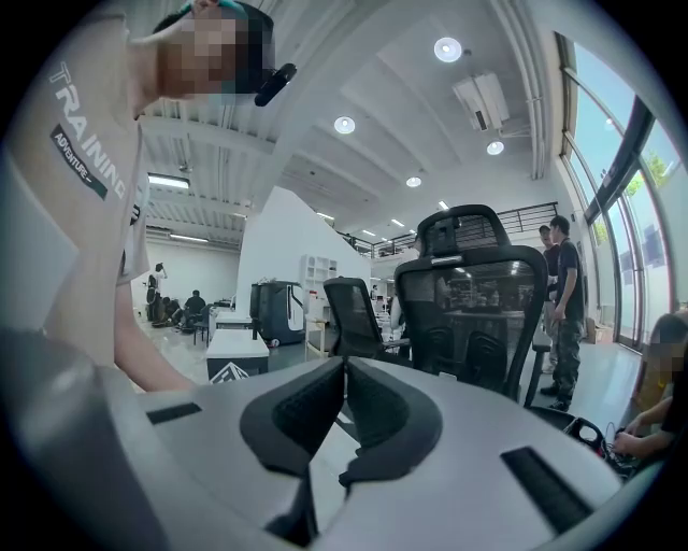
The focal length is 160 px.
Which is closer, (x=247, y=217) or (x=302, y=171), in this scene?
(x=247, y=217)

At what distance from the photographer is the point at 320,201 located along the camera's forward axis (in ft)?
22.12

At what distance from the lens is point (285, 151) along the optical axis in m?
1.42

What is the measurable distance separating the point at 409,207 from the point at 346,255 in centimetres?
370.1

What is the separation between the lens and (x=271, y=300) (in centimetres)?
237.8

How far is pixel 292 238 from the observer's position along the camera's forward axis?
3830mm

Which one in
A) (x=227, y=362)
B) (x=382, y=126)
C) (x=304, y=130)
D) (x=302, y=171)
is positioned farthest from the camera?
(x=302, y=171)

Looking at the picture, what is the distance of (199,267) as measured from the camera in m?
3.67

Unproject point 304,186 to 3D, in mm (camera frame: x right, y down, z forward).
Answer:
(-1630, -3539, 5894)

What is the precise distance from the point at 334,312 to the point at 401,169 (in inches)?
258.93

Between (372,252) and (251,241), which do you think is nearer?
(251,241)

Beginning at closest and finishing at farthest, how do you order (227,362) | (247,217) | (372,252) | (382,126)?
(227,362), (247,217), (382,126), (372,252)

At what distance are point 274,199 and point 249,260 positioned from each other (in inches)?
70.06

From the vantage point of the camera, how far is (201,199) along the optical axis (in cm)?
239.5

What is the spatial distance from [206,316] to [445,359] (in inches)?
143.07

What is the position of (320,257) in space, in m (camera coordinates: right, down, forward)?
(-0.664, -0.476, 4.292)

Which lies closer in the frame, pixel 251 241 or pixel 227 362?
pixel 227 362

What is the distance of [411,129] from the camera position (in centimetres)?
371.5

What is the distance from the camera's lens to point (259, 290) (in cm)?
264.4

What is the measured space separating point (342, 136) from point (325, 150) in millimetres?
796

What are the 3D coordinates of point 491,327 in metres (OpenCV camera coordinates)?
(0.428, 0.153, 0.368)

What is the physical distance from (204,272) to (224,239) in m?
1.14

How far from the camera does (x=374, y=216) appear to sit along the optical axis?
6.99 metres
